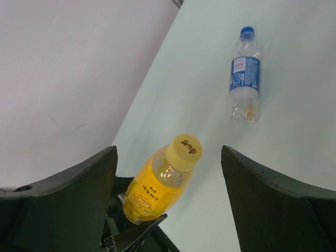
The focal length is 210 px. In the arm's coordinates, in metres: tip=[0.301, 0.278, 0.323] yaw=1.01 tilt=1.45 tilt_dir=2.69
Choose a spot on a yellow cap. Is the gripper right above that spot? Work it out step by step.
Yellow cap: pixel (184, 151)
Spot straight below the gripper: (289, 202)
Error right in the picture ≈ -0.016 m
Error up in the picture ≈ 0.016 m
Picture right, in the arm's axes = (cos(yaw), sin(yaw)) = (cos(1.01), sin(1.01)) = (0.532, 0.847)
Picture up, in the arm's axes = (-sin(yaw), cos(yaw)) = (-0.847, 0.532)
Move = error right × picture right + error up × picture up = -0.016 × (0.532, 0.847) + 0.016 × (-0.847, 0.532) = (-0.022, -0.005) m
Goal = tip + move = (0.301, 0.278) + (-0.022, -0.005) = (0.279, 0.273) m
Distance to move = √((-0.022)² + (-0.005)²) = 0.023 m
Lined up (within 0.02 m)? 0.023 ≥ 0.02, so no
